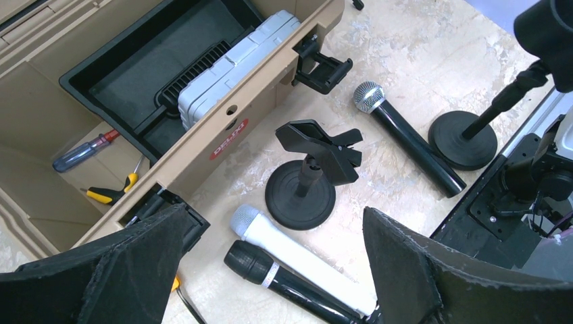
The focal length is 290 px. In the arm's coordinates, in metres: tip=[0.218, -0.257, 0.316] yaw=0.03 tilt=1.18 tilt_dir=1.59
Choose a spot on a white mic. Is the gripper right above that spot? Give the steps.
White mic: at (253, 227)
Going straight down, the gripper lands at: (277, 247)
Error right in the picture ≈ -0.033 m
Error up in the picture ≈ 0.025 m
Picture right, in the arm's axes = (cos(yaw), sin(yaw)) = (cos(0.03), sin(0.03)) = (1.000, 0.030)
Picture up, in the arm's axes = (-sin(yaw), cos(yaw)) = (-0.030, 1.000)
Move = error right × picture right + error up × picture up = -0.033 × (1.000, 0.030) + 0.025 × (-0.030, 1.000) = (-0.034, 0.024) m
Target = tip + move = (0.218, -0.257) + (-0.034, 0.024) = (0.184, -0.233) m
Distance to move = √((-0.034)² + 0.024²) = 0.042 m
Lined up (within 0.02 m)? 0.042 ≥ 0.02, so no
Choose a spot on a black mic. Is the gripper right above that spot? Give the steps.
Black mic: at (371, 102)
Going straight down, the gripper lands at: (277, 247)
Error right in the picture ≈ 0.148 m
Error up in the picture ≈ 0.226 m
Picture right, in the arm's axes = (cos(yaw), sin(yaw)) = (cos(0.03), sin(0.03)) = (1.000, 0.030)
Picture up, in the arm's axes = (-sin(yaw), cos(yaw)) = (-0.030, 1.000)
Move = error right × picture right + error up × picture up = 0.148 × (1.000, 0.030) + 0.226 × (-0.030, 1.000) = (0.141, 0.230) m
Target = tip + move = (0.218, -0.257) + (0.141, 0.230) = (0.359, -0.027) m
Distance to move = √(0.141² + 0.230²) = 0.270 m
Lined up (within 0.02 m)? 0.270 ≥ 0.02, so no
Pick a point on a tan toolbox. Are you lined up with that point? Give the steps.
Tan toolbox: at (56, 32)
Going straight down, the gripper lands at: (277, 247)
Error right in the picture ≈ -0.257 m
Error up in the picture ≈ 0.228 m
Picture right, in the arm's axes = (cos(yaw), sin(yaw)) = (cos(0.03), sin(0.03)) = (1.000, 0.030)
Picture up, in the arm's axes = (-sin(yaw), cos(yaw)) = (-0.030, 1.000)
Move = error right × picture right + error up × picture up = -0.257 × (1.000, 0.030) + 0.228 × (-0.030, 1.000) = (-0.264, 0.220) m
Target = tip + move = (0.218, -0.257) + (-0.264, 0.220) = (-0.046, -0.037) m
Distance to move = √((-0.264)² + 0.220²) = 0.344 m
Lined up (within 0.02 m)? 0.344 ≥ 0.02, so no
